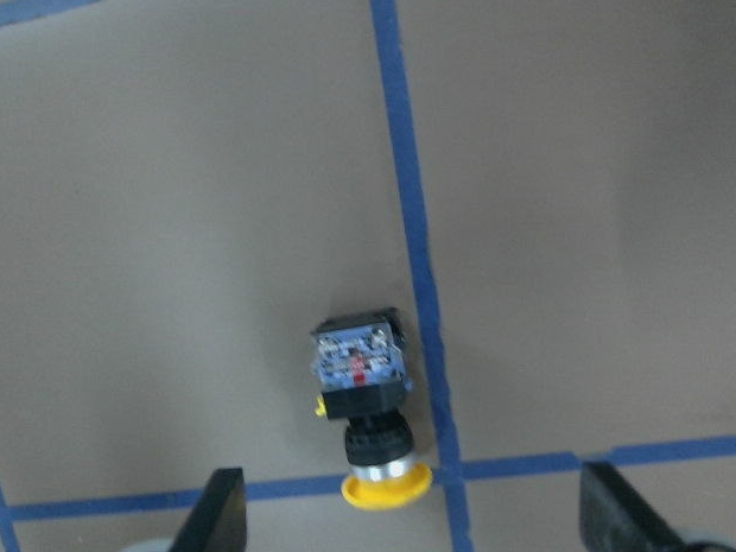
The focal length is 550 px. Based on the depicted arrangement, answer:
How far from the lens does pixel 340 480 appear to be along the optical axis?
0.854ft

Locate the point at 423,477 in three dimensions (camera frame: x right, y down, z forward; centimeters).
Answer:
(2.3, 8.4, 22.9)

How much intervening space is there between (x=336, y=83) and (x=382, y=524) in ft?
0.660

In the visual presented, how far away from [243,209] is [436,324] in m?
0.098

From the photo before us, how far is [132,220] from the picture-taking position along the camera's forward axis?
250 millimetres

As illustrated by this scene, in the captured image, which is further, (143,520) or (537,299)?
(143,520)

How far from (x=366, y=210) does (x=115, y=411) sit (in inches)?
6.24

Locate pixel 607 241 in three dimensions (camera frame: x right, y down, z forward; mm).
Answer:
(97, -14, 225)

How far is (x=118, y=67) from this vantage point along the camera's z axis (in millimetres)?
238

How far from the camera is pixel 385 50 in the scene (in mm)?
222

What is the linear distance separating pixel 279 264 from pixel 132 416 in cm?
10.8

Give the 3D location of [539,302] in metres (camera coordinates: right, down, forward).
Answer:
(0.072, 0.011, 0.233)

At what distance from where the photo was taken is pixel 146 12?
0.760 ft

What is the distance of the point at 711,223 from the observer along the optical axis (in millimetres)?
218

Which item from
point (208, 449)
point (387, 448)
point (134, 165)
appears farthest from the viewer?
point (208, 449)

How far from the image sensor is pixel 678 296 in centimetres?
22.5

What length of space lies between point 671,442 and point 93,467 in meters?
0.273

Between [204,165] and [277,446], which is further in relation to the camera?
[277,446]

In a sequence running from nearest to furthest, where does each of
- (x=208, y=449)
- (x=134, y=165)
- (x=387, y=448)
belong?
(x=387, y=448)
(x=134, y=165)
(x=208, y=449)

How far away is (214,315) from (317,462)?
85mm

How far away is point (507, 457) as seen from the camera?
0.812ft

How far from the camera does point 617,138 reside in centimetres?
21.7

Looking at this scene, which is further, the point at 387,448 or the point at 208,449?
the point at 208,449
